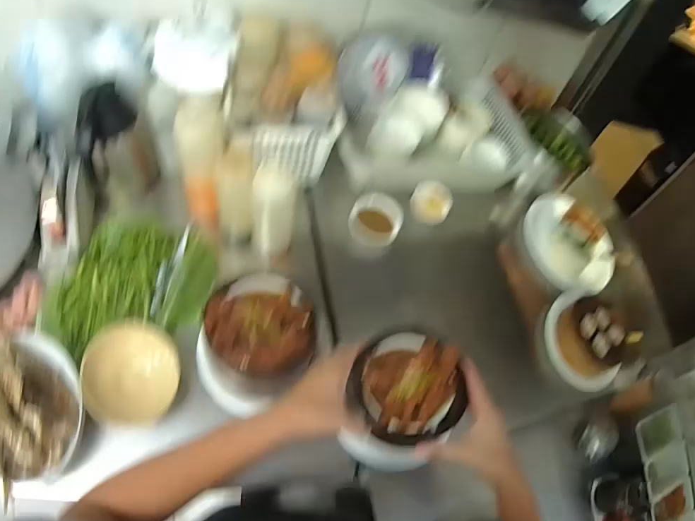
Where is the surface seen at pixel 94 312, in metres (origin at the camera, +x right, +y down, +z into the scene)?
(-0.369, 0.074, 0.555)

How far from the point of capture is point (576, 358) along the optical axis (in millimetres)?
670

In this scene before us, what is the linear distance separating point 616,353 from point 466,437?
423 millimetres

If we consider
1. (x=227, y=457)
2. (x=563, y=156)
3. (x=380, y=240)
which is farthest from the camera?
(x=563, y=156)

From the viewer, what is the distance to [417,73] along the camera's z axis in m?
0.865

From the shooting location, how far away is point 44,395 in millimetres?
478

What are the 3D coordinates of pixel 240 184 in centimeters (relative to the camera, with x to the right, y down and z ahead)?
(-14.5, -10.5, 57.9)

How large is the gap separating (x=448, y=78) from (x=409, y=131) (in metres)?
0.173

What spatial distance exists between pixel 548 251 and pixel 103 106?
0.840 metres

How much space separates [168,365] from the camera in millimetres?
540

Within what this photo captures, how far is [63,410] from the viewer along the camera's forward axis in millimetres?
477

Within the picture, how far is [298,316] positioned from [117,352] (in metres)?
0.270

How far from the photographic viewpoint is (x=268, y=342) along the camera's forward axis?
0.491 metres

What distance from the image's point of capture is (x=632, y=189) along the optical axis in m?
2.223

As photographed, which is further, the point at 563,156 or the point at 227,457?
the point at 563,156

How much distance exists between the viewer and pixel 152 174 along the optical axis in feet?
2.381

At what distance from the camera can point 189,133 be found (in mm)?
565

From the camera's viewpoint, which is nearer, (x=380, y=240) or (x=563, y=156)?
(x=380, y=240)

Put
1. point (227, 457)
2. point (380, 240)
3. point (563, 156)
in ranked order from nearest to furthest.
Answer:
point (227, 457), point (380, 240), point (563, 156)

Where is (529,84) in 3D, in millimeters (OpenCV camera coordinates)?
(420, -402, 874)

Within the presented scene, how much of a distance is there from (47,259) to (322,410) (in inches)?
18.85

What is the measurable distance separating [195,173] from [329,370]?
35.4 cm
